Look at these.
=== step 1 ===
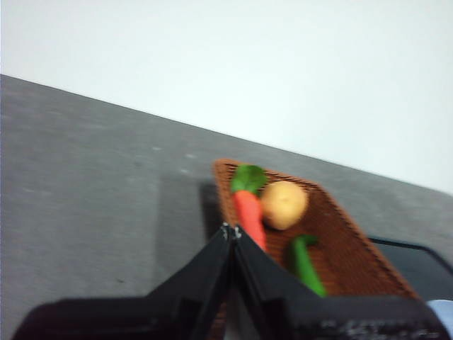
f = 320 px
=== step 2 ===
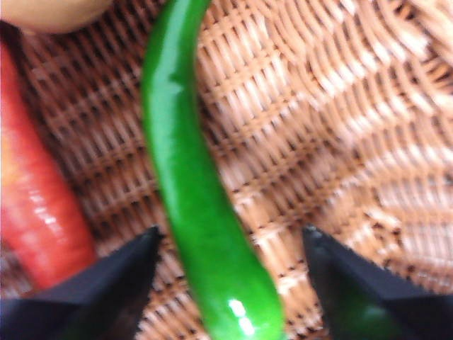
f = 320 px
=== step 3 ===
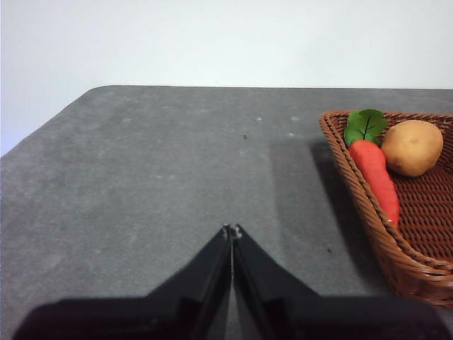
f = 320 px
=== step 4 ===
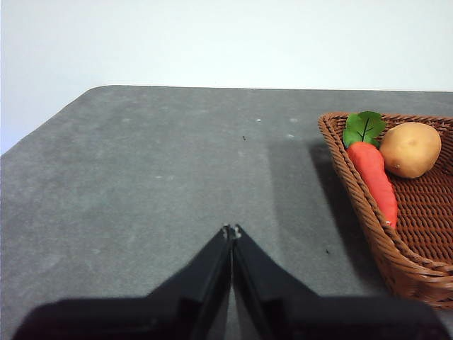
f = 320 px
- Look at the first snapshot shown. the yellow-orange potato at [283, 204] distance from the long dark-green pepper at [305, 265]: 3.7in
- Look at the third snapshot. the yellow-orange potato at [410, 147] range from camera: 14.1in
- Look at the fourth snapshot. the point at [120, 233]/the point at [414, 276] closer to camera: the point at [414, 276]
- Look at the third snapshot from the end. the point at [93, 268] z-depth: 3.7in
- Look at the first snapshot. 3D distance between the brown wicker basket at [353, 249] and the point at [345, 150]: 21.8in
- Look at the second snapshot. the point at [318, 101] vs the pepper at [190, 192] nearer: the pepper at [190, 192]
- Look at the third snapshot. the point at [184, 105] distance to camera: 25.0in
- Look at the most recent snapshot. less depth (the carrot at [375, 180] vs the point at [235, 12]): the carrot at [375, 180]
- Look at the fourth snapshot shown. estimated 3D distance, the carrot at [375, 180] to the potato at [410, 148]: 2.6in
